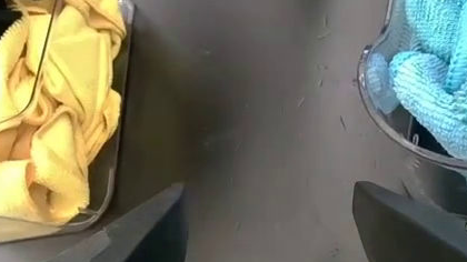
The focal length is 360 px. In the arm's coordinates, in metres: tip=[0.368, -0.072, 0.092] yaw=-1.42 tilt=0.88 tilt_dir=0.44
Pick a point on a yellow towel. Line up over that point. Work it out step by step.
Yellow towel: at (2, 139)
Spot straight below the gripper: (317, 258)
Offset right in the image: about -0.144 m
Offset up in the image: about 0.054 m
Image right, in the arm's axes = (cos(yaw), sin(yaw)) = (cos(-1.42), sin(-1.42)) = (0.150, -0.989)
Image up, in the arm's axes = (-sin(yaw), cos(yaw)) = (0.989, 0.150)
Move = offset right * image right + offset up * image up = -0.144 * (0.150, -0.989) + 0.054 * (0.989, 0.150) = (0.032, 0.151) m
Target = tip + move = (0.368, -0.072) + (0.032, 0.151) = (0.400, 0.079) m
Distance to move = sqrt(0.032^2 + 0.151^2) = 0.154 m
Already lined up (within 0.02 m)? 0.154 >= 0.02, so no
